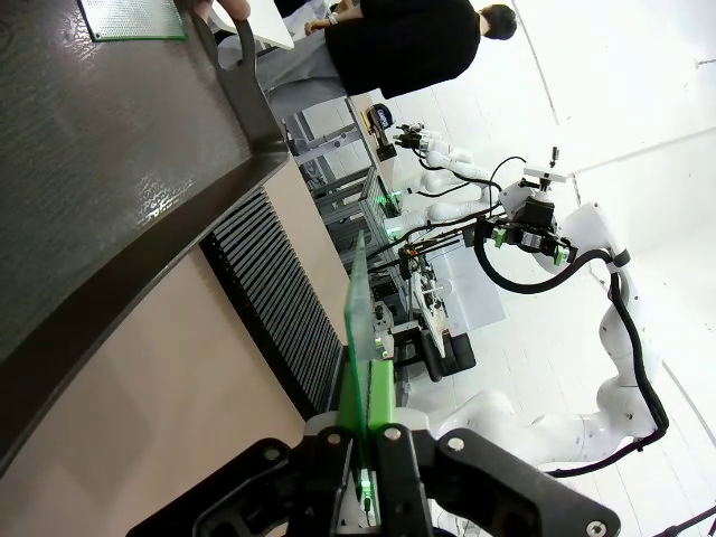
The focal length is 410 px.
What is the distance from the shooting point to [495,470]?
0.09m

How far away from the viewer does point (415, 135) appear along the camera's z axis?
2.32 metres

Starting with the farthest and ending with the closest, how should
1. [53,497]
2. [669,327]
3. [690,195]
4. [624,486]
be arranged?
[690,195], [669,327], [624,486], [53,497]

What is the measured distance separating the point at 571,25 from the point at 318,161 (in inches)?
108.64

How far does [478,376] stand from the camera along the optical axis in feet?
11.22

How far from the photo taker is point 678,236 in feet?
12.16

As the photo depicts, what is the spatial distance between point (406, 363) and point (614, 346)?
2.77m

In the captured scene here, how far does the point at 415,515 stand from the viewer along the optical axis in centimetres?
7.3

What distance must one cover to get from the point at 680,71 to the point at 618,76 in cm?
87.5

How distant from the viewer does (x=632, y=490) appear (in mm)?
1950

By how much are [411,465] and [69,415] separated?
23.6cm

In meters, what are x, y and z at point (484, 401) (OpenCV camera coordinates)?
(0.276, 0.274, 0.822)

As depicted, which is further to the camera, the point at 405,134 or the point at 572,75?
the point at 572,75

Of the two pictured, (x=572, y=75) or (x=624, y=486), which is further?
(x=572, y=75)

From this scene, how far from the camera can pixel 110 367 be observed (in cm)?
25.5

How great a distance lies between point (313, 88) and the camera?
145.8 cm

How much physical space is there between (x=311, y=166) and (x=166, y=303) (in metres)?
2.89

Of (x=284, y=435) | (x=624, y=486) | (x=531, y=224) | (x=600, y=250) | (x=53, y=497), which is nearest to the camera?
(x=53, y=497)

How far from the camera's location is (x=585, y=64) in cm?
310.2

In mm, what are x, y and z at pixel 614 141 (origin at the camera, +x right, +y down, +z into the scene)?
(2610, -1349, 3392)

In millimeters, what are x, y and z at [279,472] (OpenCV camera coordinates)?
(-20, 50, 94)

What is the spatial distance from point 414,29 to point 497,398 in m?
1.23
